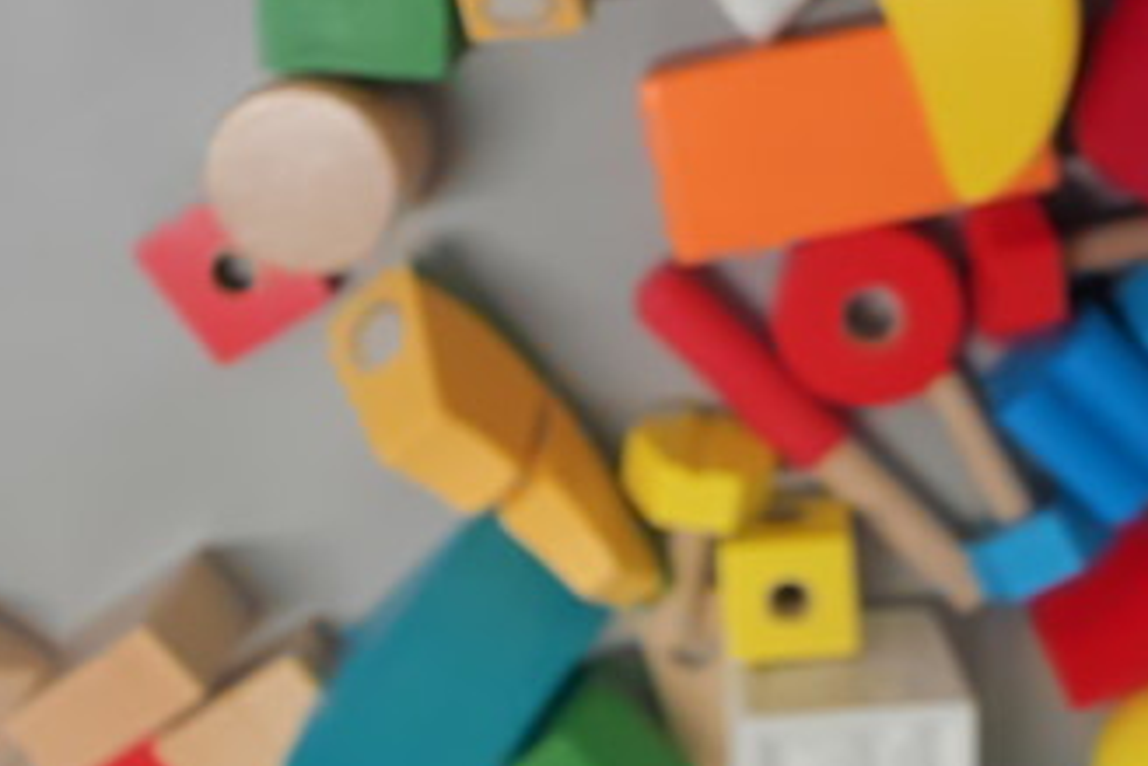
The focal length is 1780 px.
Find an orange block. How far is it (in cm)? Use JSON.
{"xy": [792, 141], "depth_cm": 40.6}
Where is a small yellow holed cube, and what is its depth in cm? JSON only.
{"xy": [792, 592], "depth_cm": 44.5}
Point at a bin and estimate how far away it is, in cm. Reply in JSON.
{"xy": [22, 229], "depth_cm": 43.5}
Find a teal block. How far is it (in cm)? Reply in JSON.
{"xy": [442, 680], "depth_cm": 43.4}
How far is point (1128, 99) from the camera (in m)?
0.371
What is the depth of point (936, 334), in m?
0.424
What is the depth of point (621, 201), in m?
0.432
